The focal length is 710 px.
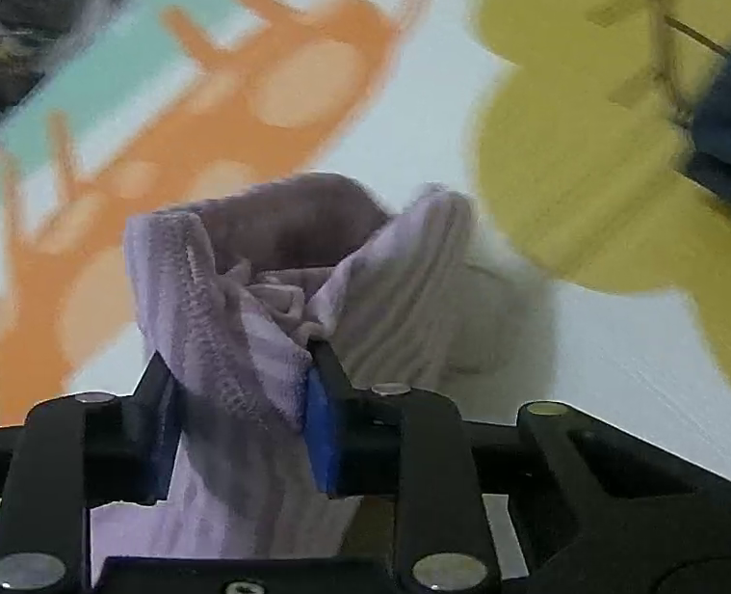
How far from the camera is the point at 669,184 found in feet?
0.858

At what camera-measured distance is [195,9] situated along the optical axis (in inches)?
23.68

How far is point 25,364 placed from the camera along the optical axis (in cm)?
42.0

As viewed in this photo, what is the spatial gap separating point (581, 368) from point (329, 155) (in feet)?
0.613

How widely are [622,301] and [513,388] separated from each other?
4.9 centimetres

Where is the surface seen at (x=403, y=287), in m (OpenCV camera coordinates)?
(0.008, -0.002, 0.161)

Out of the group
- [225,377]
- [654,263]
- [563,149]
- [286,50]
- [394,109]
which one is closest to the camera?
[225,377]

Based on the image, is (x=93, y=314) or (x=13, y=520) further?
(x=93, y=314)

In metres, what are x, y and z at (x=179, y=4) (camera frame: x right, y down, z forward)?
(-0.174, -0.279, 0.629)

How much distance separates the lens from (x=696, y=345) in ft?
0.740

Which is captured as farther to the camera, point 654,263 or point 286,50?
point 286,50

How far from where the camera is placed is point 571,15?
343 mm

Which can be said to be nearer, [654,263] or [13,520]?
[13,520]

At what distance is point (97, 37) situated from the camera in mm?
703

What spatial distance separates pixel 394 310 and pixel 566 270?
128 mm

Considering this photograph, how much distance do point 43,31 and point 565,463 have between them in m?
0.849

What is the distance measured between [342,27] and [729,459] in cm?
34.7

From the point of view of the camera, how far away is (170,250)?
0.129 meters

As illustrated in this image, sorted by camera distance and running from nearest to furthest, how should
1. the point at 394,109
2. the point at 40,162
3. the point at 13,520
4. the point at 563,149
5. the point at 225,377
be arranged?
the point at 13,520 < the point at 225,377 < the point at 563,149 < the point at 394,109 < the point at 40,162

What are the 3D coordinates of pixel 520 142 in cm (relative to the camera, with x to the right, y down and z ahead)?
(7.0, -6.7, 31.0)

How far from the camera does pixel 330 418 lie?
99 mm

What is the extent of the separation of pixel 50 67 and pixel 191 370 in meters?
0.768

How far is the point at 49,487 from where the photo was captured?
68 millimetres
